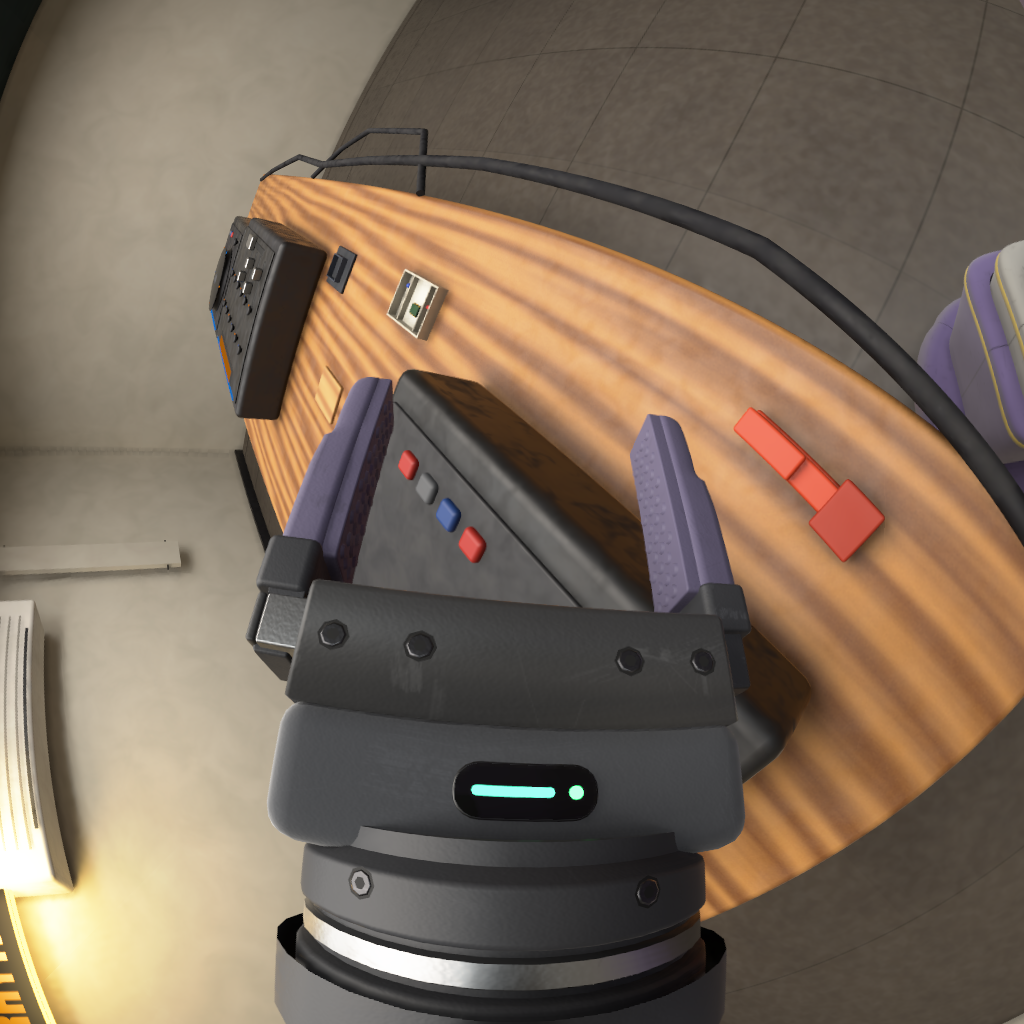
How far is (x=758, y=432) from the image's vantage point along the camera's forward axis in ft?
1.141

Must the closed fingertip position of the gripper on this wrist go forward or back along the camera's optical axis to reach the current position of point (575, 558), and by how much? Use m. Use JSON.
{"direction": "forward", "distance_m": 0.236}

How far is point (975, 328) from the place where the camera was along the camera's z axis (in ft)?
1.243

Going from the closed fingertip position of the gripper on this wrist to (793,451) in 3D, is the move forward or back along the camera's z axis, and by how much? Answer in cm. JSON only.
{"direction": "forward", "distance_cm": 20.0}

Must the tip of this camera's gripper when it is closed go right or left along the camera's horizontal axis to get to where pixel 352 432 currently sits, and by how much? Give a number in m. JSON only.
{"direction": "left", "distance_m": 0.038}

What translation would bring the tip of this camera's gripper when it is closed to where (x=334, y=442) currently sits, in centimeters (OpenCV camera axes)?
(-4.2, 1.1, -2.7)

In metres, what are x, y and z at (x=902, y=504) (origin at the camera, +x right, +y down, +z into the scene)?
(0.309, -0.006, 0.287)

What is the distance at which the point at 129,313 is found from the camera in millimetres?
2956

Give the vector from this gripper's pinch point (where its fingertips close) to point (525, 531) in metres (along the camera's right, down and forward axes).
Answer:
(0.010, 0.043, 0.273)

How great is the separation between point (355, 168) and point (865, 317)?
12.253 feet

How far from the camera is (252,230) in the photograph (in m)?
1.249

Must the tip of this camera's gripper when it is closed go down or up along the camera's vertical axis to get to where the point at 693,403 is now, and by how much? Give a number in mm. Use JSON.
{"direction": "up", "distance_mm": 77}

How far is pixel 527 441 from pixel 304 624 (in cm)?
44.2

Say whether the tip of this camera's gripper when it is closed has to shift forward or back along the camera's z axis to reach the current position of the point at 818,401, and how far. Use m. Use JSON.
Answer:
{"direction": "forward", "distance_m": 0.207}

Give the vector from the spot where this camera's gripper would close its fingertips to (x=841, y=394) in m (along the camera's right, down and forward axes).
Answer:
(0.272, -0.071, 0.192)

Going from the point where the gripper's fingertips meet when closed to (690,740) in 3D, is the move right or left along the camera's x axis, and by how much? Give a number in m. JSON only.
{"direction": "right", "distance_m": 0.024}

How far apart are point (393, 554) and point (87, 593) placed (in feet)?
11.238

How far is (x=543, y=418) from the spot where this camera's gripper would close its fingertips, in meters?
0.437

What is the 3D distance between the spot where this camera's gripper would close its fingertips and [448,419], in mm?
362

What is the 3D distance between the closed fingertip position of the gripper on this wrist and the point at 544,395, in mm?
442
